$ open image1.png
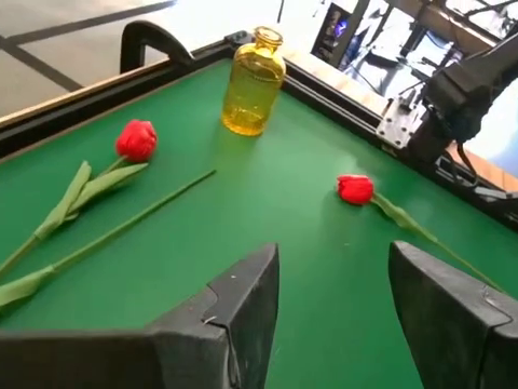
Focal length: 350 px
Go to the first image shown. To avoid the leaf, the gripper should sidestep right.
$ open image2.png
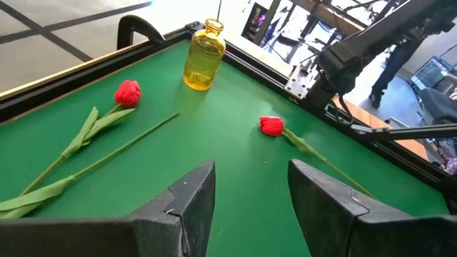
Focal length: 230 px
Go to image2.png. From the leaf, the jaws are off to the right as seen in the photo.
